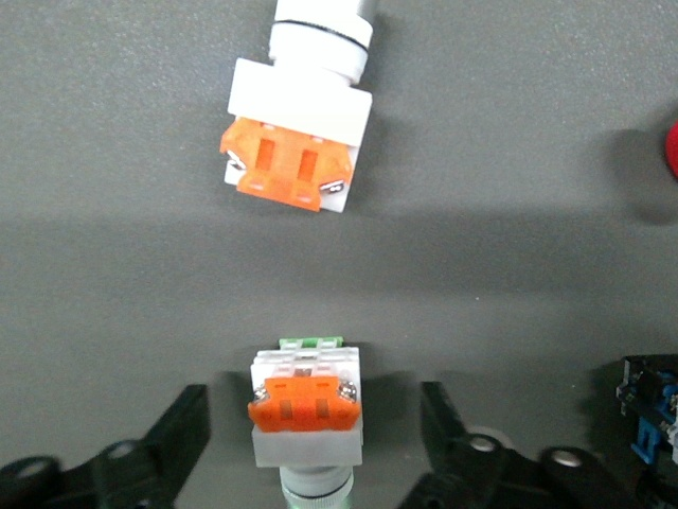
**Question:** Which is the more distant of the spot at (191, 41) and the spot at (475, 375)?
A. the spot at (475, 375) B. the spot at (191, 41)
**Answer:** A.

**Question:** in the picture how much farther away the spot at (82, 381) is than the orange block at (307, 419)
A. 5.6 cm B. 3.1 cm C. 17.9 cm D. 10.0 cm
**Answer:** B.

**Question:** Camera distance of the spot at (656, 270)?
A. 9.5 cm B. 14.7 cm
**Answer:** B.

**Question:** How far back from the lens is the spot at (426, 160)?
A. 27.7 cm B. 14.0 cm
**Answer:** B.

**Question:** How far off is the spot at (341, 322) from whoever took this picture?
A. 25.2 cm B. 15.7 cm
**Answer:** B.

